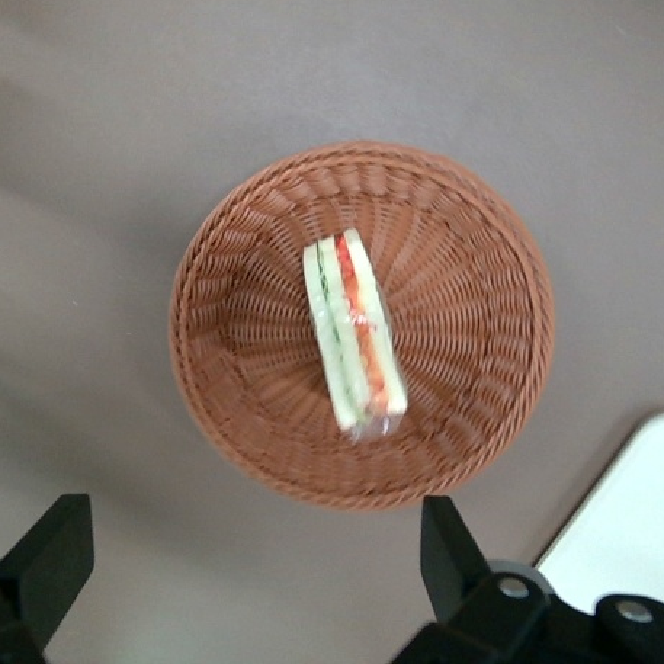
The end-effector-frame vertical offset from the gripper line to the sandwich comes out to 0.9 cm up.
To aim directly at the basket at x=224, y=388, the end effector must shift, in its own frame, down.
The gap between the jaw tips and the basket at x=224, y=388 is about 31.7 cm.
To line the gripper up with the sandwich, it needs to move 4.9 cm to the right.
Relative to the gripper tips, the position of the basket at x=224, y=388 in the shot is higher.
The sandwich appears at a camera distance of 39.3 cm.
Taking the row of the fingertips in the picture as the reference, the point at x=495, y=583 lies below it.
